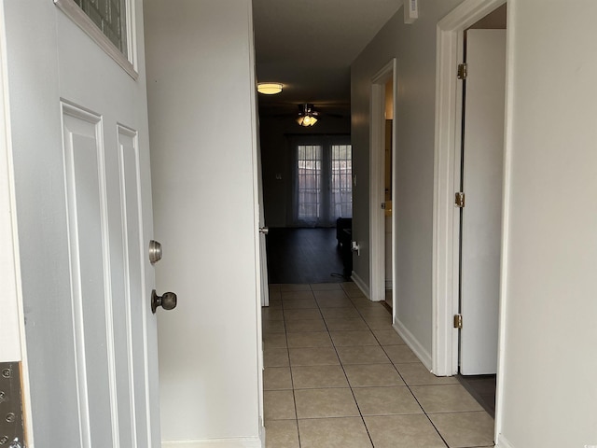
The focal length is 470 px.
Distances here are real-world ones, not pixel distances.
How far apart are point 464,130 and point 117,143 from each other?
224 centimetres

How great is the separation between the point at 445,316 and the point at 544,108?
1482 mm

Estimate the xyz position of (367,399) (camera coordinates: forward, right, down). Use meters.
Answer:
(2.58, 0.38, 0.96)

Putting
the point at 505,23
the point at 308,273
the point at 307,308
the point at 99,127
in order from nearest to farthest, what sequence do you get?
the point at 99,127 → the point at 505,23 → the point at 307,308 → the point at 308,273

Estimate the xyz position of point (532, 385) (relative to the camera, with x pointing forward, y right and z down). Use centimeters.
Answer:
(178, 89, 61)

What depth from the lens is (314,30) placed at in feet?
13.0

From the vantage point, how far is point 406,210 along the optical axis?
343cm

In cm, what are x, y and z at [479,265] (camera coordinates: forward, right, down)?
(275, 107, 24)

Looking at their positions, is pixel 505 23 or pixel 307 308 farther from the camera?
pixel 307 308

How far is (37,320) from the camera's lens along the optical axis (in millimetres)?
540

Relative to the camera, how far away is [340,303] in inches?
177

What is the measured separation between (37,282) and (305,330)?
10.9ft

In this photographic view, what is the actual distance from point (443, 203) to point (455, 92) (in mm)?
630

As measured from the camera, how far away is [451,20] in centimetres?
247

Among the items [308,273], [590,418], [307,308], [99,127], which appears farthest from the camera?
[308,273]

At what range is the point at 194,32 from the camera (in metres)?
1.85

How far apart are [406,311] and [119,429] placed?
2.85 m

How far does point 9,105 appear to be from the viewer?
0.49m

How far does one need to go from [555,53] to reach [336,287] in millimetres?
3783

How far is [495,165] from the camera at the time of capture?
2.71 m

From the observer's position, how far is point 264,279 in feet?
14.1

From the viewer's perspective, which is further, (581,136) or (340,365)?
(340,365)

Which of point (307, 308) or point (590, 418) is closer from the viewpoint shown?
point (590, 418)
